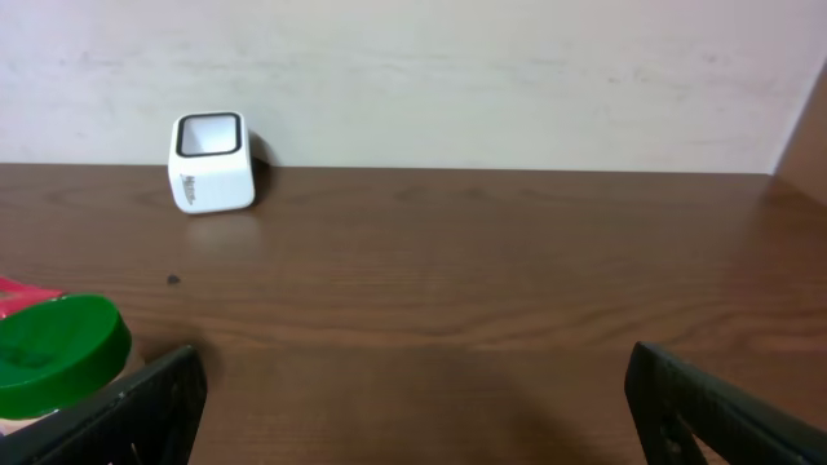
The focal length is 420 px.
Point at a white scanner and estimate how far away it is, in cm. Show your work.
Pixel: (211, 162)
Edge pixels: (168, 166), (249, 157)
Apparent size = √((249 - 168)² + (166 - 157)²) = 81 px
Physical size ≈ 8.5 cm
Depth = focal length · physical size / apparent size = 420 · 8.5 / 81 = 44.1 cm
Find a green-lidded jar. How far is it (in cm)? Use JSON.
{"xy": [58, 355], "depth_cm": 20.0}
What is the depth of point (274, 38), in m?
0.526
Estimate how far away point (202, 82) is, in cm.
55.4
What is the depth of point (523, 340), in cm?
32.4
